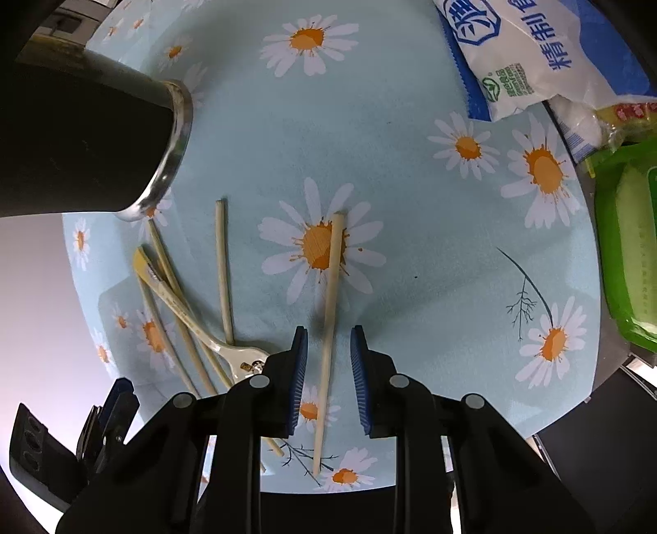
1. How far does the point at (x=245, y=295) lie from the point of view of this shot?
13.9 cm
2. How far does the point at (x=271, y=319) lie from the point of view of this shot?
13.8 cm
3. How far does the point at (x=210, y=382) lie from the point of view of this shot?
15.8 cm
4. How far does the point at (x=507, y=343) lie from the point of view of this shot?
11.2 cm
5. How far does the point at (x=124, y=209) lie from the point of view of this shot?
13.9 cm
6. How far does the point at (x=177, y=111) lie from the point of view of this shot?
12.1 cm
